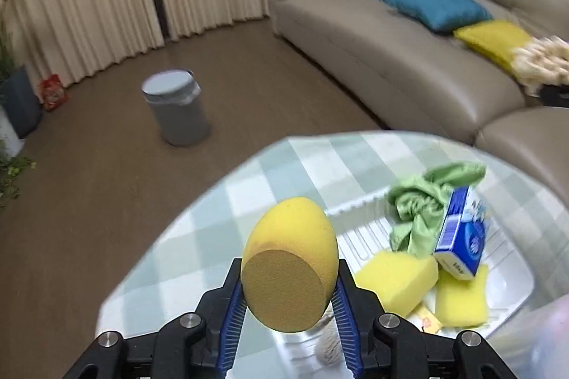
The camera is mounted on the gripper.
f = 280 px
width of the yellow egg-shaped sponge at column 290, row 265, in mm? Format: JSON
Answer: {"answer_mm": 35}
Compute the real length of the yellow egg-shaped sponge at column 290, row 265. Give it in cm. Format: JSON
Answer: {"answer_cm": 5.4}
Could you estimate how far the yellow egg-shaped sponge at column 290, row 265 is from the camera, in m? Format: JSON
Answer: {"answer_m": 0.090}
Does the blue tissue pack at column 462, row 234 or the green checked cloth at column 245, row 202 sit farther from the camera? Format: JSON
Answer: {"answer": "green checked cloth"}
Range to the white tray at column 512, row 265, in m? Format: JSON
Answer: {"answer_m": 0.229}
